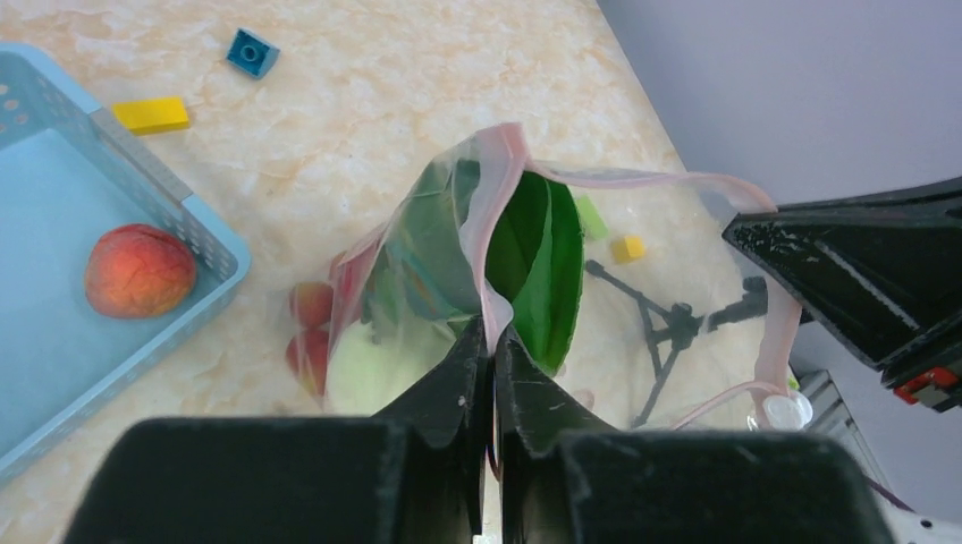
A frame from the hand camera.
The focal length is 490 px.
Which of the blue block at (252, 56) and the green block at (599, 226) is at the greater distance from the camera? green block
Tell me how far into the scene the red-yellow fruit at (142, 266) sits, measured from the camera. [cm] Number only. 31.9
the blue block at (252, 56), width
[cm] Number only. 3.9
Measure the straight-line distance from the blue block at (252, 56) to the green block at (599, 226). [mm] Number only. 402
